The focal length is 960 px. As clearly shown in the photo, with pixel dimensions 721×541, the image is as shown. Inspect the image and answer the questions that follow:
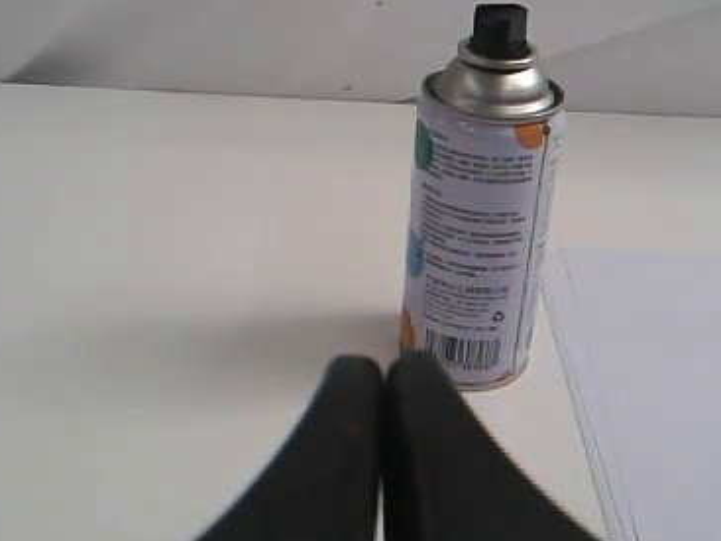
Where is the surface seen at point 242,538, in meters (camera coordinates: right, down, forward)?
(-0.009, 0.021, 0.078)

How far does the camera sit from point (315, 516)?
0.268 feet

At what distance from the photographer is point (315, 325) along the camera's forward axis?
472 millimetres

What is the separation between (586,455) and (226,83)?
407 mm

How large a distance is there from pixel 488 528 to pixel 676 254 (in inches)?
19.17

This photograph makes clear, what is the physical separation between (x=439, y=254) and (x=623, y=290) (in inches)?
5.79

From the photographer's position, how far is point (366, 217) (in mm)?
561

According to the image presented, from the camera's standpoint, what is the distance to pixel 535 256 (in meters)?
0.409

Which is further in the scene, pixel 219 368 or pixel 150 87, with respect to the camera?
pixel 150 87

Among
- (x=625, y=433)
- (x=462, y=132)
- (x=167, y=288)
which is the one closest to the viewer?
(x=462, y=132)

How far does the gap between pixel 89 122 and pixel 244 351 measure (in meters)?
0.273

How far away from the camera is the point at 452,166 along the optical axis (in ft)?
1.237

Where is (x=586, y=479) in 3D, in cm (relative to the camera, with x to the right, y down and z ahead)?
(9.1, 8.3, 39.4)

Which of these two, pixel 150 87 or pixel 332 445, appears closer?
pixel 332 445

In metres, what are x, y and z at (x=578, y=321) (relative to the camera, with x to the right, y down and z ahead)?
(0.108, 0.025, 0.482)

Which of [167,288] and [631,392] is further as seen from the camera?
[167,288]

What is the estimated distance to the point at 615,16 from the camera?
655mm

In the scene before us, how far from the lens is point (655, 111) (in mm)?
696

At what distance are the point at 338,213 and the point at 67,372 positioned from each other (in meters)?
0.189

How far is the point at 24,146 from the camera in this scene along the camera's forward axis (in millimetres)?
619

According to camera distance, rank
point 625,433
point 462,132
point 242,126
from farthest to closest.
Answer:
point 242,126 > point 625,433 > point 462,132

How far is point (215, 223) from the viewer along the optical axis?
54.9 cm

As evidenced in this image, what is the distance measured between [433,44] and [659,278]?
0.816 feet
